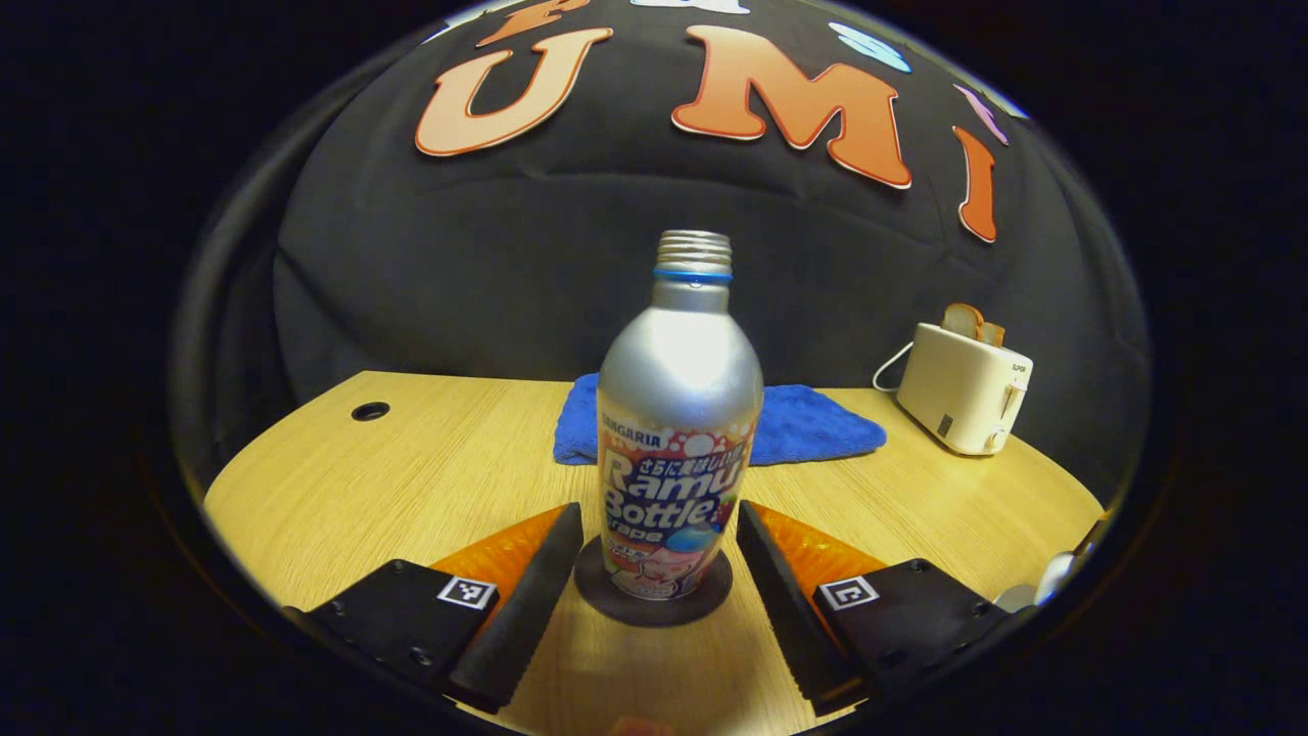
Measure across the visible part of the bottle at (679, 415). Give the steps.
Real size ≈ 5.3 cm
Edges: (597, 415), (758, 415)
Size in the image = 758 - 597 = 161 px
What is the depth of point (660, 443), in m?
0.095
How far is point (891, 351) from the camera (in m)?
0.426
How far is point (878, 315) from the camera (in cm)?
39.2
